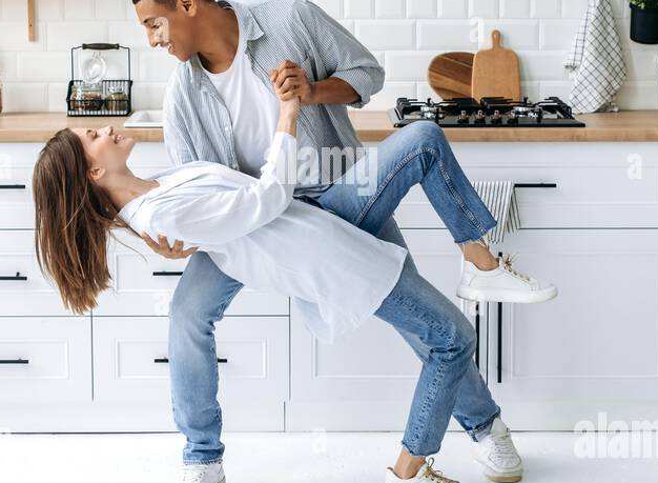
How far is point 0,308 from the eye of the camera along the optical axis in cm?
401

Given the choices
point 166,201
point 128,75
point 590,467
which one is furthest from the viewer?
point 128,75

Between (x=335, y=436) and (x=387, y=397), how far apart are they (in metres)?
0.18

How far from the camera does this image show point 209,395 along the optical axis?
347 centimetres

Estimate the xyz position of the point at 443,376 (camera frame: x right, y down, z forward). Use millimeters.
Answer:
(265, 313, 3324)

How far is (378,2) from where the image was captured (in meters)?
4.50

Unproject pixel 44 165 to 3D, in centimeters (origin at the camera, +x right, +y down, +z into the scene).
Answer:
(-62, -16, 309)

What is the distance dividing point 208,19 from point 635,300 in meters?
1.51

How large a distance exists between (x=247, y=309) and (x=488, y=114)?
87 cm

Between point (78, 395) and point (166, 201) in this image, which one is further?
point (78, 395)

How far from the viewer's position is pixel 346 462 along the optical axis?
12.6 ft

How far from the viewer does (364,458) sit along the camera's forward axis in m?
3.87

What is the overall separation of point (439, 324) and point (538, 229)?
78 centimetres

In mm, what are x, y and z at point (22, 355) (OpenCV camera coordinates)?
(-868, 321, 4036)

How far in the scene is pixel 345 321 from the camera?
3.23m

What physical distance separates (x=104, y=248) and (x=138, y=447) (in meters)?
0.97

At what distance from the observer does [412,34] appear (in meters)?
4.51

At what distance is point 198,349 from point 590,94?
5.57ft

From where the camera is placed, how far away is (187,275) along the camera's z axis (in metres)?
3.42

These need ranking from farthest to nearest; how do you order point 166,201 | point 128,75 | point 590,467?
point 128,75
point 590,467
point 166,201

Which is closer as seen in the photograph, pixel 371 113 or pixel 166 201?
pixel 166 201

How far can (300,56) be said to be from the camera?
10.9ft

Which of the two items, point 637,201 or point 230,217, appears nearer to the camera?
point 230,217
